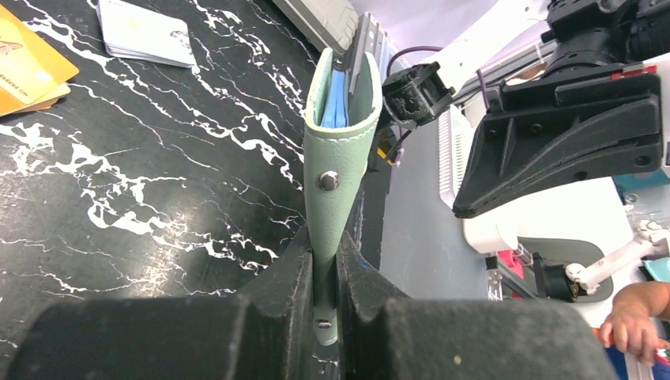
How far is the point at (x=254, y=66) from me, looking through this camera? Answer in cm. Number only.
45.9
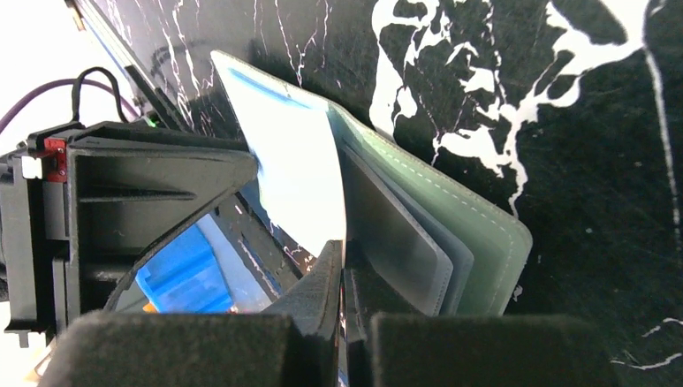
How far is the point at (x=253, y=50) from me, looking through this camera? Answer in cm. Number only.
16.8
